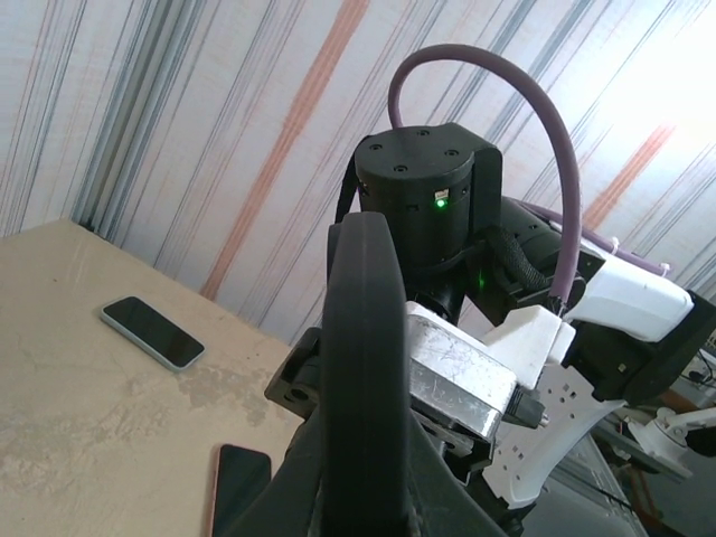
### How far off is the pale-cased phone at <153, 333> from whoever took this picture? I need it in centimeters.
64.0 centimeters.

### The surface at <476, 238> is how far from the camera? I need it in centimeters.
23.8 centimeters.

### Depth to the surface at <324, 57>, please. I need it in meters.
0.711 meters.

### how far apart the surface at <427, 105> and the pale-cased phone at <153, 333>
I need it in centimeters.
56.1 centimeters.

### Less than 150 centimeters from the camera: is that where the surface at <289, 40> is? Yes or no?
Yes.

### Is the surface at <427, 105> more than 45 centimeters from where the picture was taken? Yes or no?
Yes.

